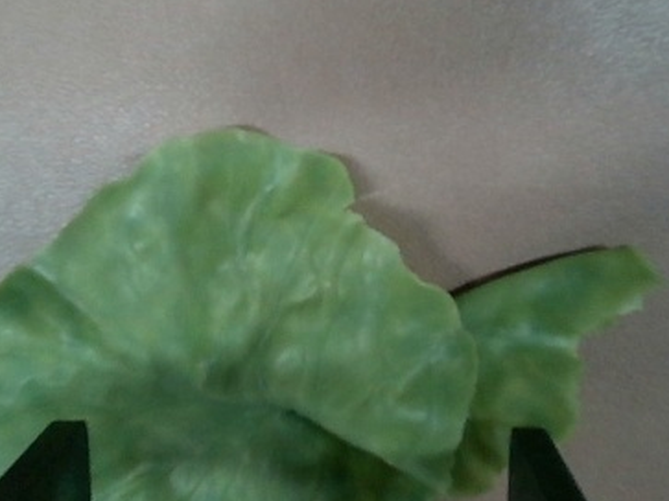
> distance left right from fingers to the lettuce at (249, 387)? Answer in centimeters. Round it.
Roughly 1 cm left for the lettuce at (249, 387).
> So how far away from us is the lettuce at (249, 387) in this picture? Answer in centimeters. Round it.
Approximately 16 cm.
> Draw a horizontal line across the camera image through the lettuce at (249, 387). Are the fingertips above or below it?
The fingertips appear below the lettuce at (249, 387) in the camera image.
